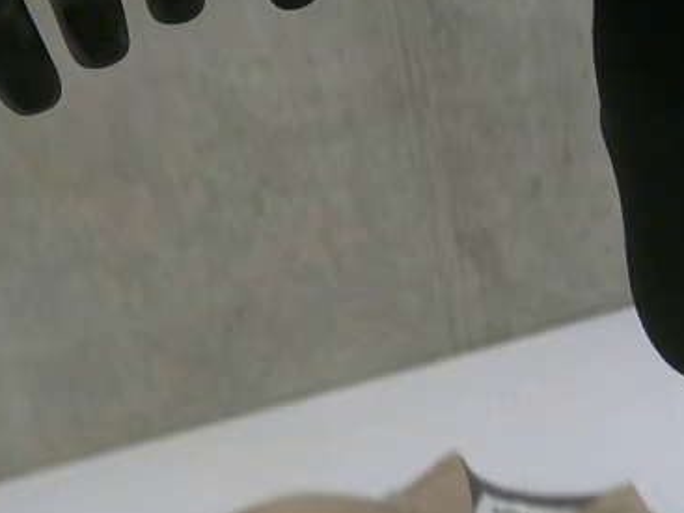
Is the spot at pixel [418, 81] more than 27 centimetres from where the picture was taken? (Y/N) Y
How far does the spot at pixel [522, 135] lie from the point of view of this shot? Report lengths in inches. 27.8 inches
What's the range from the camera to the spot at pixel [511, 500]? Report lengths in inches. 18.7 inches
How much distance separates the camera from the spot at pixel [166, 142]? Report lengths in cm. 63.1 centimetres
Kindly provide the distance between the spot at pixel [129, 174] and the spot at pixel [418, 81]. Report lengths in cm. 27.2 centimetres
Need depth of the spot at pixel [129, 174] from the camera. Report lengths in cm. 62.8 centimetres
